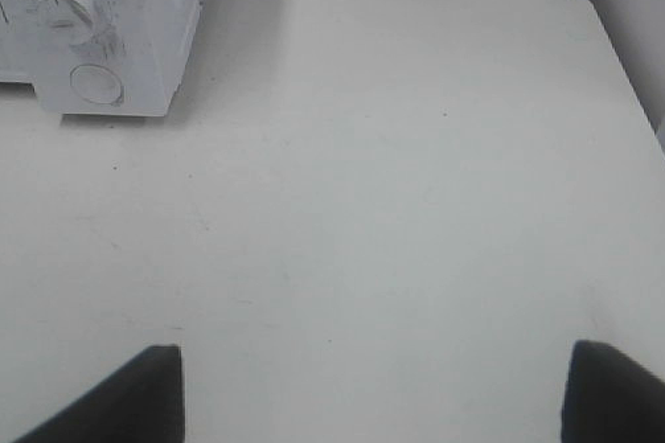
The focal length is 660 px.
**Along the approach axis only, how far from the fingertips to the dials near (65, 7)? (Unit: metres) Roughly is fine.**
0.35 metres

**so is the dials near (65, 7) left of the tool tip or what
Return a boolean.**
true

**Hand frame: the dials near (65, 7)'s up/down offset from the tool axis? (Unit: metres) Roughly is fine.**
up 0.05 metres

